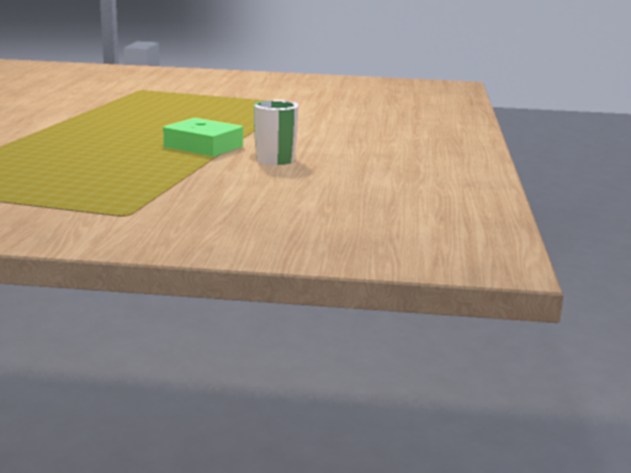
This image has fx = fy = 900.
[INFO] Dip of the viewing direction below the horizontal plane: 20°
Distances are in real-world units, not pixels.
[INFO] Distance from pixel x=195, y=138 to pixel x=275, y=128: 11.5 cm
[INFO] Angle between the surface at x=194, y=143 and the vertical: 0°
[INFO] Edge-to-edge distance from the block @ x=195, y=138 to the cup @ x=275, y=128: 4.3 cm
